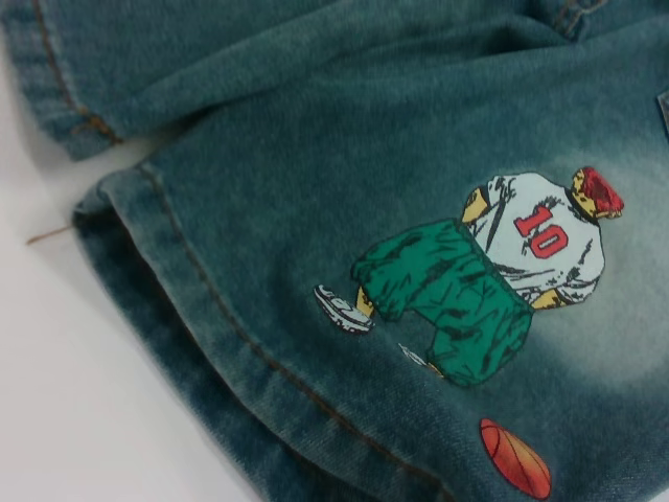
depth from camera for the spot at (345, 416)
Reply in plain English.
196 millimetres, roughly.
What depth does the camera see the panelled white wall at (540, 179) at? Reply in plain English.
This image doesn't seem to have a panelled white wall in it.
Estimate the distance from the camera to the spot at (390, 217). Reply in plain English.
Depth: 240 millimetres.
